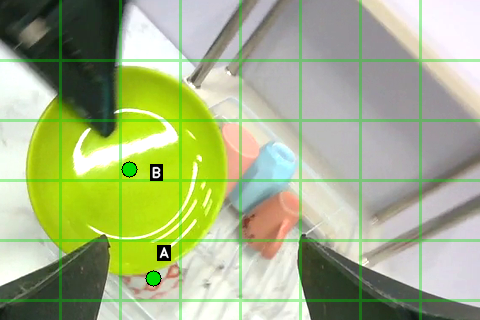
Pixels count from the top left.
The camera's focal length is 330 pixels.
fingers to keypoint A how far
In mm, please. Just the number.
164
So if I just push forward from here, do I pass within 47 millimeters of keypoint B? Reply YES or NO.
NO
